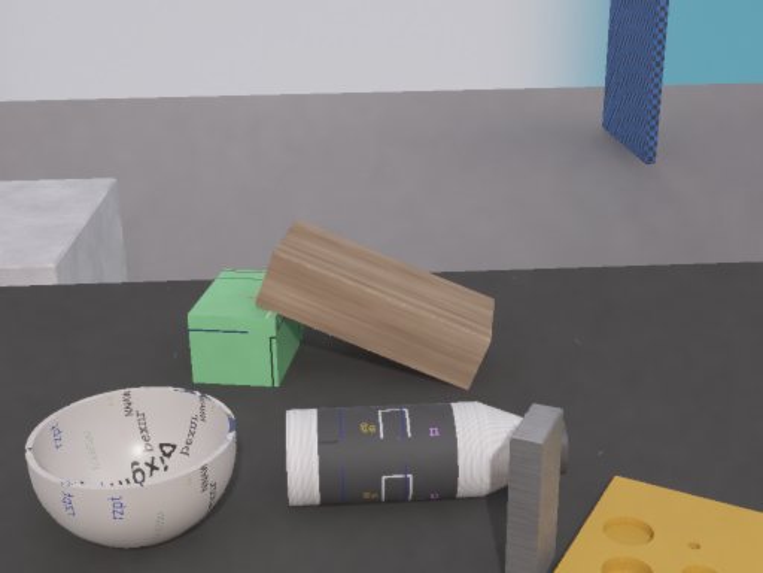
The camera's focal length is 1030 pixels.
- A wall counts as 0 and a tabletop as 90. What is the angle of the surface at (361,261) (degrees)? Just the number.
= 68
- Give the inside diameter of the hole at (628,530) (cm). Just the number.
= 2.4
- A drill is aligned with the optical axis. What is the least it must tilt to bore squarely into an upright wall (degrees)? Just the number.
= 21
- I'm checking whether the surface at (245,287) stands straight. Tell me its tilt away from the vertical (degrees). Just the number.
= 90
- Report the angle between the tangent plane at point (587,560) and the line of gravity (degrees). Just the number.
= 90
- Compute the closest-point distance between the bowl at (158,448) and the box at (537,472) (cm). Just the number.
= 13.2
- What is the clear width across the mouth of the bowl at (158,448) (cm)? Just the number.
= 9.2
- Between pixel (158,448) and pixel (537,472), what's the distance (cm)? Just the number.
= 21.0
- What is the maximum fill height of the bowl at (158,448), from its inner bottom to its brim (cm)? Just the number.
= 4.8
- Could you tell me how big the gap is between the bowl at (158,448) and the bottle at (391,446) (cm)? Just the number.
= 2.4
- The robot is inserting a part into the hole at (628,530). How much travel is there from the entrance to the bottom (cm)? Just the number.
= 0.6
